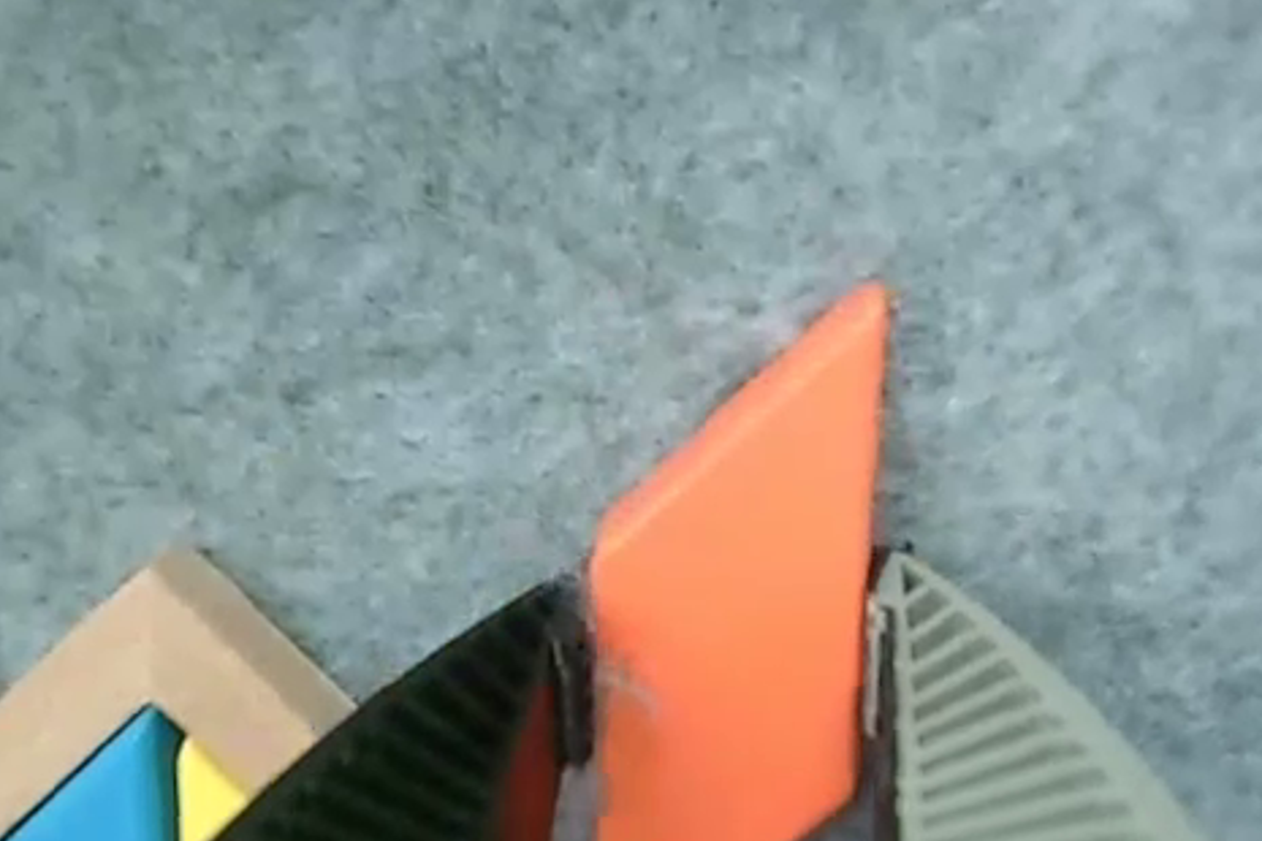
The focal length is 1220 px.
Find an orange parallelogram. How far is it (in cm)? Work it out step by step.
Pixel: (731, 562)
Edge pixels: (596, 624), (862, 643)
Apparent size = √((862 - 596)² + (643 - 624)²) = 267 px
Actual size ≈ 2.5 cm
Depth = focal length · actual size / apparent size = 1220 · 2.5 / 267 = 11.4 cm
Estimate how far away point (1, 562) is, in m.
0.12
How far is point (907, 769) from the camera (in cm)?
8.7
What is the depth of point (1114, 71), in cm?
10.8
